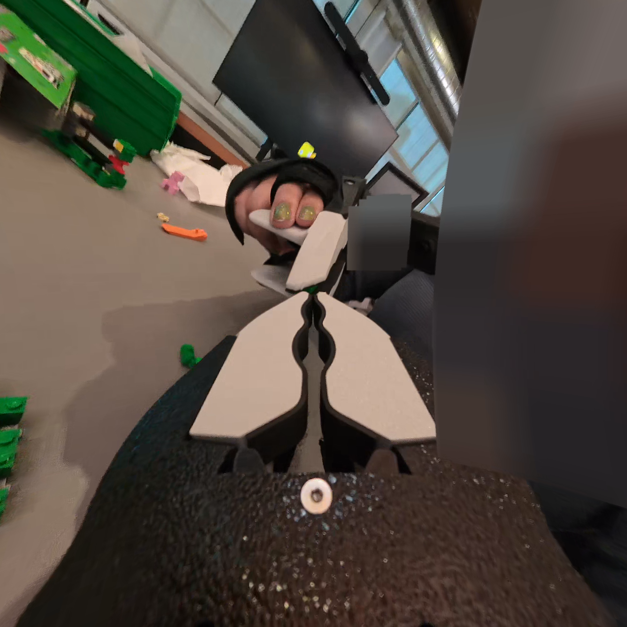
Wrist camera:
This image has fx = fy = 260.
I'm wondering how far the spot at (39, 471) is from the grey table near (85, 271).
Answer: 160 mm
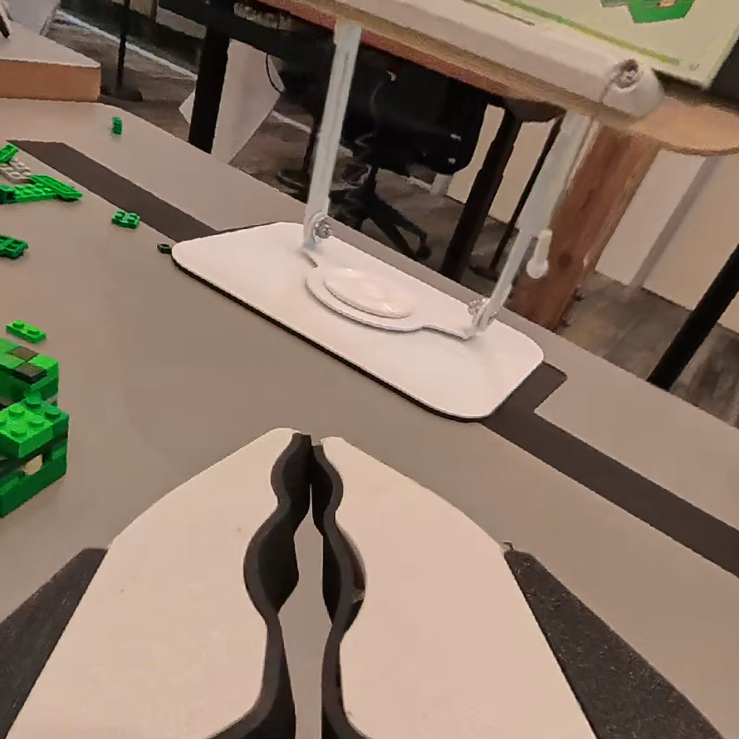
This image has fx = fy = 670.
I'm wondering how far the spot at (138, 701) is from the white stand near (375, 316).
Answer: 376 mm
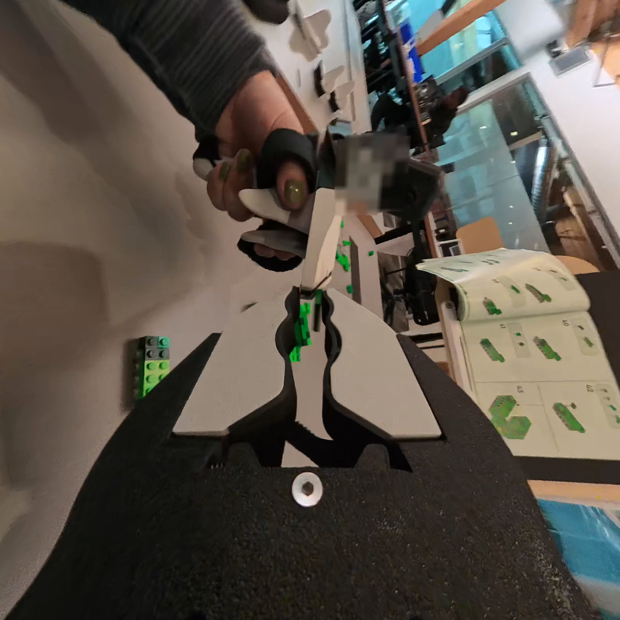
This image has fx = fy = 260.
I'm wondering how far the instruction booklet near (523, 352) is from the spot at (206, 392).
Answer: 473 mm
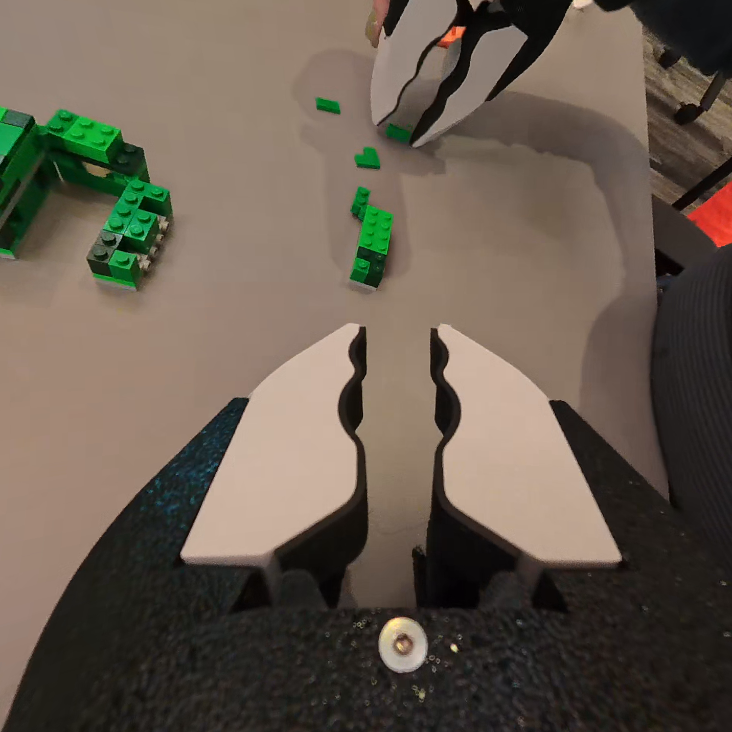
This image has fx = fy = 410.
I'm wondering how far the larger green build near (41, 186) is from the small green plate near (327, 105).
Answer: 176 mm
